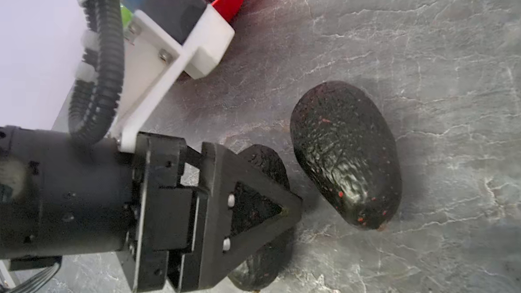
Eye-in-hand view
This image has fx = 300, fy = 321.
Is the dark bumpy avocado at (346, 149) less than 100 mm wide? yes
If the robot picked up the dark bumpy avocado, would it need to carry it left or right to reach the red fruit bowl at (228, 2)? left
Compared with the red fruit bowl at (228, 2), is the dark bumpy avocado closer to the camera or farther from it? closer
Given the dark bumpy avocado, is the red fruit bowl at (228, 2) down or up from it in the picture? up
